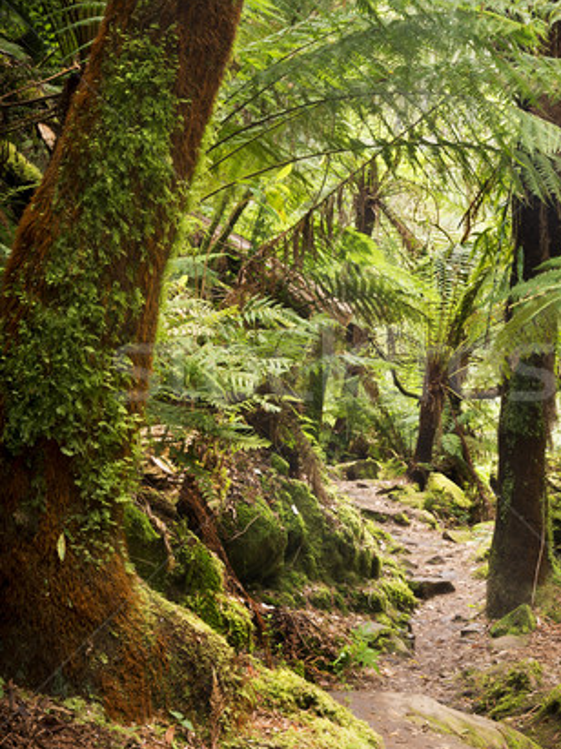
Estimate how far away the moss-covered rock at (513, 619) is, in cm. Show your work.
Opposite edges: (492, 636), (534, 613)
Real size: about 29.9 cm
Apparent size = sqrt((534 - 492)^2 + (636 - 613)^2) = 48 px
Focal length: about 670 px
Depth = focal length * real size / apparent size = 670 * 29.9 / 48 = 417.4 cm
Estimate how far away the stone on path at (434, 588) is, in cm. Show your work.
Opposite edges: (409, 588), (455, 588)
Real size: about 35.6 cm
Apparent size = 455 - 409 = 46 px
Depth = focal length * real size / apparent size = 670 * 35.6 / 46 = 518.5 cm
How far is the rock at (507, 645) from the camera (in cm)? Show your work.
Opposite edges: (490, 643), (528, 643)
Real size: about 22.3 cm
Apparent size = 528 - 490 = 38 px
Depth = focal length * real size / apparent size = 670 * 22.3 / 38 = 393.2 cm
